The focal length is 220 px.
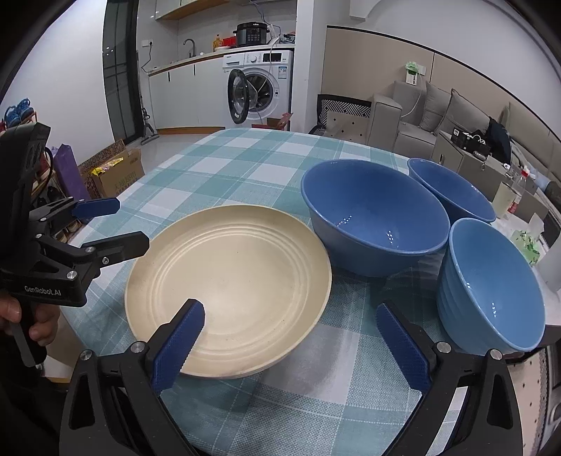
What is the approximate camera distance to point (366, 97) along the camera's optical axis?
164.0 cm

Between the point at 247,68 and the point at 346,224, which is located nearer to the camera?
the point at 346,224

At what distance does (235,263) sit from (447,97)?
2007mm

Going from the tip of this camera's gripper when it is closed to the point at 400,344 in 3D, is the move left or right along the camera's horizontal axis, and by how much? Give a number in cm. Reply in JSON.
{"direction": "right", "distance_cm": 4.8}

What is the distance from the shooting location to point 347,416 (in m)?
0.13

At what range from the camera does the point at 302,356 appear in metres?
0.17

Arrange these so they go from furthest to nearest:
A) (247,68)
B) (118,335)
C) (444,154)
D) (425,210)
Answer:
(247,68), (444,154), (425,210), (118,335)

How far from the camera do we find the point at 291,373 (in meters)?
0.16

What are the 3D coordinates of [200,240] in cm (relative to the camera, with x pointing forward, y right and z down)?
(24.6, -11.1, -0.3)

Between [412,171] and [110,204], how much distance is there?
0.38 metres

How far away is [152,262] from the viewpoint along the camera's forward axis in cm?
20.5

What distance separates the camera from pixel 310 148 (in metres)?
0.51

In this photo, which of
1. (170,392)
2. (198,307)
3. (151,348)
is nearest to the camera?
(151,348)

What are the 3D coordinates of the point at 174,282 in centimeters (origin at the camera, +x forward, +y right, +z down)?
(20.3, -12.4, 4.2)

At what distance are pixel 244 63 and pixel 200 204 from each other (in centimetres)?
168.1

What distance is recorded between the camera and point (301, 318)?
0.16 metres

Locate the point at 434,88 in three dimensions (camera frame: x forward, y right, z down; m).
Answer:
(1.129, 1.187, -1.274)

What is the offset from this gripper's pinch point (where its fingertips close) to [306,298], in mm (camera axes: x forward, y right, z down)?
(53, 12, 12)

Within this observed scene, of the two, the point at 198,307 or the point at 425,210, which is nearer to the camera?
the point at 198,307

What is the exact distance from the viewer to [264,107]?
1519 millimetres

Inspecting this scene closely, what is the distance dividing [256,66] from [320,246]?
5.818 ft

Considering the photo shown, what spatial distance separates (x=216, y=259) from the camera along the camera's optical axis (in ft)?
0.76

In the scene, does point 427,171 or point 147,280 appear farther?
point 427,171

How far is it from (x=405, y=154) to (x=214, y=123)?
70.39 inches

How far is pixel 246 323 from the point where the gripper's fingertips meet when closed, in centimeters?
7.4

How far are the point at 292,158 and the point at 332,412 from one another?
457 mm

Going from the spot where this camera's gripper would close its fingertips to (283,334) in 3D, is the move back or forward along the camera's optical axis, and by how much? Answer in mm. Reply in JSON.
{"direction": "forward", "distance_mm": 30}
